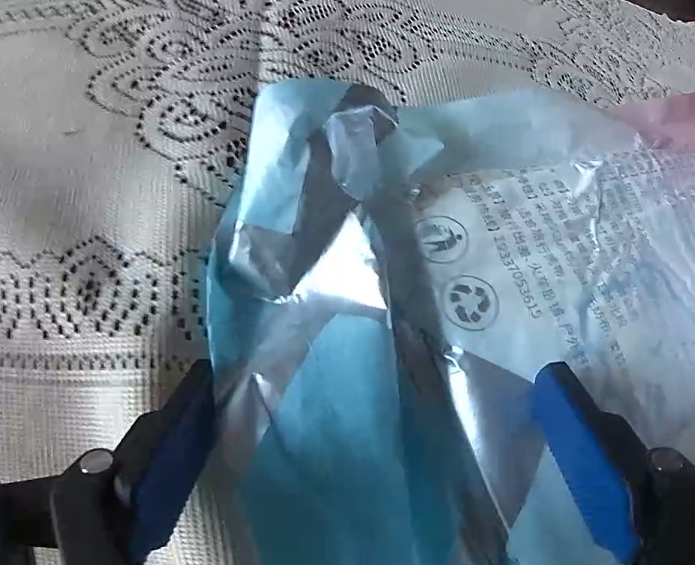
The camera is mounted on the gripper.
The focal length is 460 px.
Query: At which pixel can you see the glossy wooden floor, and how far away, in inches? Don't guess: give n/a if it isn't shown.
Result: n/a
